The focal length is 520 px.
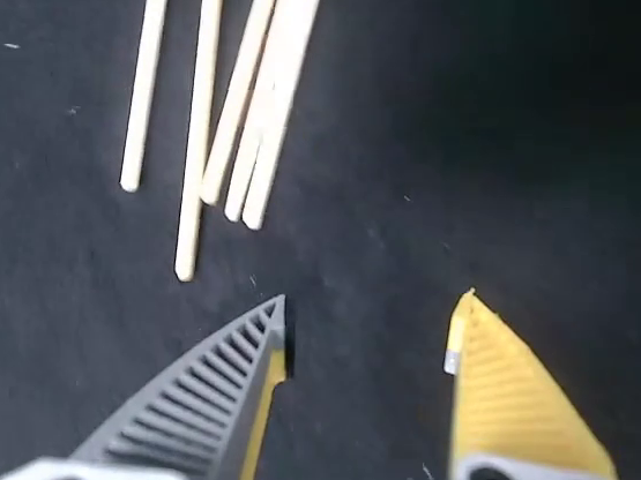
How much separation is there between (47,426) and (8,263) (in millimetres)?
67

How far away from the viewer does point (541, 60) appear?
15.3cm

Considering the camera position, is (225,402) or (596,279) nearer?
(225,402)

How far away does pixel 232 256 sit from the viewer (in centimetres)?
17.9

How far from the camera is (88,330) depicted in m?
0.19

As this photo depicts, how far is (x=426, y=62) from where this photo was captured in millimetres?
157

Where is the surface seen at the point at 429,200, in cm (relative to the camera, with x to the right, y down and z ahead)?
(3.5, -1.3, 16.7)

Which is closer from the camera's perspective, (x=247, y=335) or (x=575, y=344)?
(x=247, y=335)

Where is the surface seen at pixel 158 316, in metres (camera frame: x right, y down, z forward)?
(-0.058, 0.027, 0.188)

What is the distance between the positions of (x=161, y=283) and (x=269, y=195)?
0.167ft

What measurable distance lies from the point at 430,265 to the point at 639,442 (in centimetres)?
9.7

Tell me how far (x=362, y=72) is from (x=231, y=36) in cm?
4.2

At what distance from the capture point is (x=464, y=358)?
0.363 ft

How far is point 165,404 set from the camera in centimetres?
9.4

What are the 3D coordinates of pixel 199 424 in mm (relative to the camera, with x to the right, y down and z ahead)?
(-21, 31, 90)

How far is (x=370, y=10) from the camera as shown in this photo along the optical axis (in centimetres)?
15.5

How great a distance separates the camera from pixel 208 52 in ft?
0.53

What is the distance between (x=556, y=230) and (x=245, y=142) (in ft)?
0.34

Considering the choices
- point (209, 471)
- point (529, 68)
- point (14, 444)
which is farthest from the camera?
point (14, 444)

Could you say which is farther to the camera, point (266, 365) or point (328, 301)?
point (328, 301)

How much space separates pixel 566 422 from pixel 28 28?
0.610 feet

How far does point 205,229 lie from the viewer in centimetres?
17.8

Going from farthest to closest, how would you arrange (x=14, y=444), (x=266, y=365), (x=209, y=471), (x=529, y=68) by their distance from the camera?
1. (x=14, y=444)
2. (x=529, y=68)
3. (x=266, y=365)
4. (x=209, y=471)
